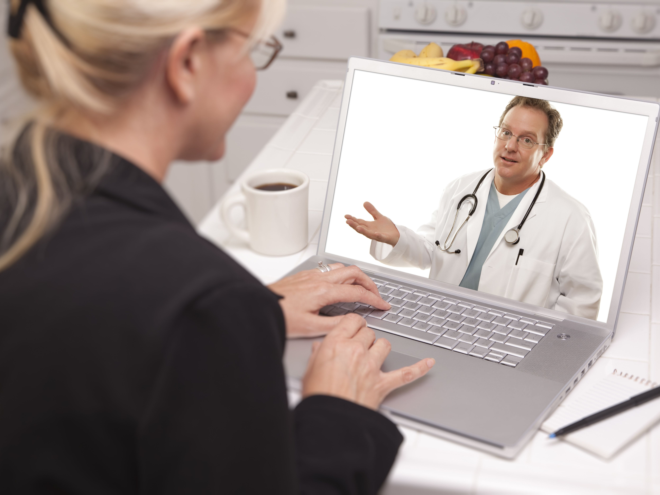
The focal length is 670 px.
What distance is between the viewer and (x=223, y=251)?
590 millimetres

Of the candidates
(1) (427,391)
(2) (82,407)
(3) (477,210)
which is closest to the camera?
(2) (82,407)

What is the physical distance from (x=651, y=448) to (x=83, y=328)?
56 centimetres

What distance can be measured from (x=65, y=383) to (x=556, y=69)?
2126 mm

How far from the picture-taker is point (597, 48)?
7.15 ft

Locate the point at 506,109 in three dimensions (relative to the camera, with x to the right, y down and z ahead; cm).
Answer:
(24, -19, 90)

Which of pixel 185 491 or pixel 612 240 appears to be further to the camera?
pixel 612 240

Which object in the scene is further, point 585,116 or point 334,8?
point 334,8

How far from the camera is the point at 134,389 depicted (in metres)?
0.43

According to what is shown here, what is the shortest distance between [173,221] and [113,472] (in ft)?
0.61

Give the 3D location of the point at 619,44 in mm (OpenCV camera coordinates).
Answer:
(936, -657, 2176)

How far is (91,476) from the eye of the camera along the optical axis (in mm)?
442

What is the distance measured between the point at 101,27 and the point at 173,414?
28 cm

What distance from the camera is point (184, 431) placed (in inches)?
17.8

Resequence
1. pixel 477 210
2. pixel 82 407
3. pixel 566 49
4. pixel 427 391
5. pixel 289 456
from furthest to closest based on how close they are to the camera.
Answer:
pixel 566 49
pixel 477 210
pixel 427 391
pixel 289 456
pixel 82 407

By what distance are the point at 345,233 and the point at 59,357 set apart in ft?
2.09

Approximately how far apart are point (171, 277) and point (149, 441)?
11cm

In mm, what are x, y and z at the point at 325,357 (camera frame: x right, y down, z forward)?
(-5, 122, 738)

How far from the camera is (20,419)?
1.41 feet

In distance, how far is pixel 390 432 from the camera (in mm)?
647

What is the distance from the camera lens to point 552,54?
2.17 m

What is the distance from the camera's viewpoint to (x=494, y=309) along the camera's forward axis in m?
0.90
